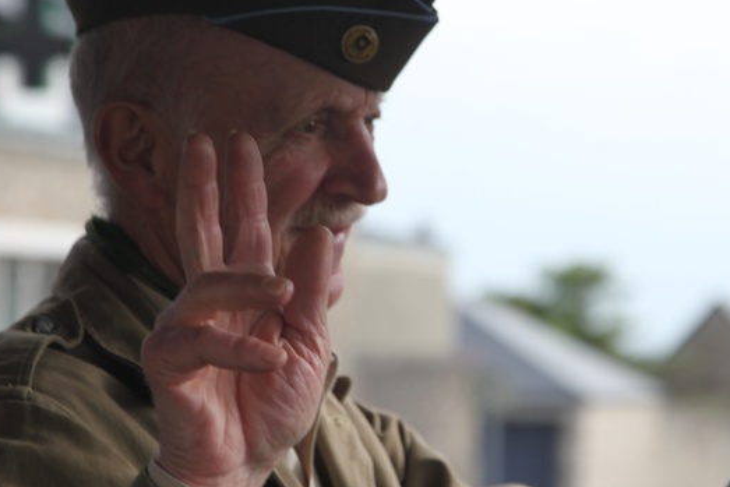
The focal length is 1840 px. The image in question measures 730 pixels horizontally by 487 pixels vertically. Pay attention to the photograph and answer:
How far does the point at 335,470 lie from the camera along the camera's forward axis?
1.83m

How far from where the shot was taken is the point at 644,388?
19495 millimetres

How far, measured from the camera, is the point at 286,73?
5.63 ft

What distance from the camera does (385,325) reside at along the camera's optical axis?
19.7m

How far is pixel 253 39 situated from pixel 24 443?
0.45 meters

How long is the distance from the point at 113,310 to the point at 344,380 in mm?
367

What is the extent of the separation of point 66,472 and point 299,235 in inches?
11.2

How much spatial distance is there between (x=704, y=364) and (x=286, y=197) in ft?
40.1

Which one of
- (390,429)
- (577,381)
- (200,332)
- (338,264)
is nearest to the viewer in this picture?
(200,332)

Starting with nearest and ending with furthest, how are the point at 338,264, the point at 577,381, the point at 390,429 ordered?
1. the point at 338,264
2. the point at 390,429
3. the point at 577,381

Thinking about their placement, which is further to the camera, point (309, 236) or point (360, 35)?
point (360, 35)

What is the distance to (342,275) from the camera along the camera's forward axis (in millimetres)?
1697

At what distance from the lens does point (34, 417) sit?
1.51m

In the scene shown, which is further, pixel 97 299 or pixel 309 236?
pixel 97 299

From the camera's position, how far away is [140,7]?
174 centimetres

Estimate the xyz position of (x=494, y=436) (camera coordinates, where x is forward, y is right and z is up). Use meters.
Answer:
(18.95, 1.34, -1.99)

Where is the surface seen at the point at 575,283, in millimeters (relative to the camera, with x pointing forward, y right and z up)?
(23589, 2712, -521)

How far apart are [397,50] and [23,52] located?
23.9ft

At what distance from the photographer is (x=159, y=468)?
128 cm

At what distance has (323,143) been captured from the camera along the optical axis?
5.67 feet

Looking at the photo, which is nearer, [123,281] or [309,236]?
[309,236]

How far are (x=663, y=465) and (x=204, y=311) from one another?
53.7 feet

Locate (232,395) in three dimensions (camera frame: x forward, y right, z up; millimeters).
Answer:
(1314, -95, -109)
